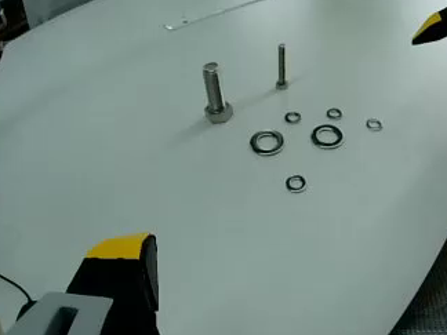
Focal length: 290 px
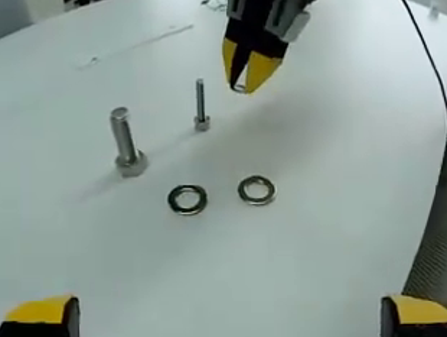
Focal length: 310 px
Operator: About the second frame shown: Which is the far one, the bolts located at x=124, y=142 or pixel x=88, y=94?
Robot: pixel x=88, y=94
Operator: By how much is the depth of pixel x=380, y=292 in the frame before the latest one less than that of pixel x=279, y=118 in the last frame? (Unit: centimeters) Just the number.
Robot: 18.1
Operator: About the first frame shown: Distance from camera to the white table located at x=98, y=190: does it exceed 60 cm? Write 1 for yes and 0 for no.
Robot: 0
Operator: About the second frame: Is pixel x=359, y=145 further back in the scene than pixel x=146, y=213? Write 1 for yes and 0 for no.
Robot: 1
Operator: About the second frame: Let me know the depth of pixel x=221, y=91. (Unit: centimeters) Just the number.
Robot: 41.7
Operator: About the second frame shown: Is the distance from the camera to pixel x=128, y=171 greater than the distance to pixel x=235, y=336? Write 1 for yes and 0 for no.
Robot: 1
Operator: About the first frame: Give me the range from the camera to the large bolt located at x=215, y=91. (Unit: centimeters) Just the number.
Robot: 30.5
